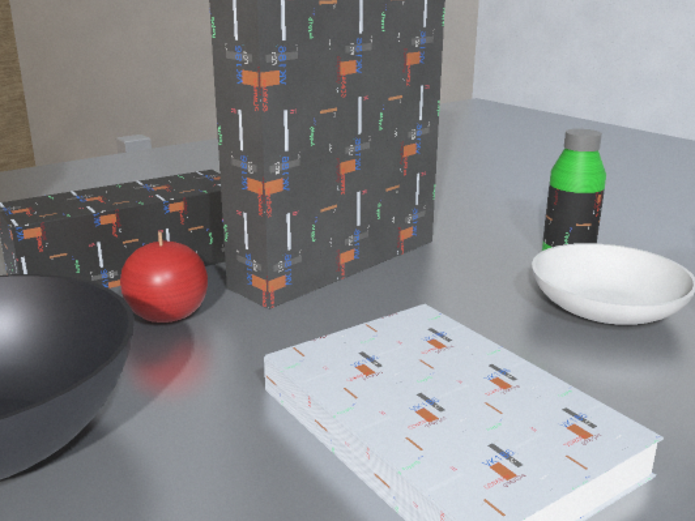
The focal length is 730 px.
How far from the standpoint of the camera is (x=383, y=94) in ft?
1.951

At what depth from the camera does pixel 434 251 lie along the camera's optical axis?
0.682 m

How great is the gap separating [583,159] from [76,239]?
420 mm

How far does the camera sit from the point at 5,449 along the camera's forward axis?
1.106 feet

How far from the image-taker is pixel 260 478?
385mm

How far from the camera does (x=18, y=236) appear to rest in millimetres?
548

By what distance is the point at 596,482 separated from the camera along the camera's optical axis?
357 mm

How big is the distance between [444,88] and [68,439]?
2.514 m

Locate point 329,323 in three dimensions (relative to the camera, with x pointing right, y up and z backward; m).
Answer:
(-0.013, -0.047, -0.548)

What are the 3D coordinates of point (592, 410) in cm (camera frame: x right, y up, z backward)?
(13.4, -8.2, -40.1)

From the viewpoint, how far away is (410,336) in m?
0.478

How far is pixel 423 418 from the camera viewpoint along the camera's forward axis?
0.393 metres

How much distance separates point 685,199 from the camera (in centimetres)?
83.4

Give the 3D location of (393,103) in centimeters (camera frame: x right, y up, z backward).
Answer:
(3.9, 13.0, -60.7)
